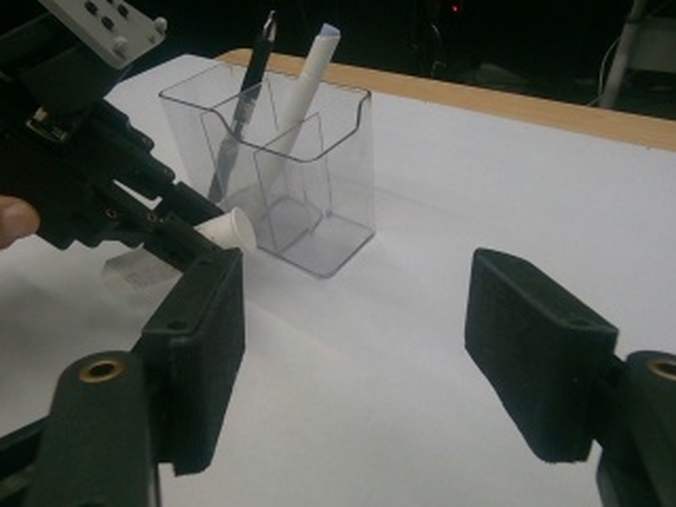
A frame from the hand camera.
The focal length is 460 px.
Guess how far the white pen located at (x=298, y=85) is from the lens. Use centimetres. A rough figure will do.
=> It's 28 cm away.
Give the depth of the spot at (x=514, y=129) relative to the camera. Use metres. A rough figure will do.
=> It's about 0.42 m away.
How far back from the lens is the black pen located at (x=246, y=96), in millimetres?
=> Approximately 294 mm.
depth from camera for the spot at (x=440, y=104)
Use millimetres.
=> It's about 472 mm away.
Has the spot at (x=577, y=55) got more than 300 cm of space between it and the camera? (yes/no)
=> no
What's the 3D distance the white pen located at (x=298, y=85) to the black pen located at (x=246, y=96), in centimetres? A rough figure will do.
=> It comes to 4 cm.
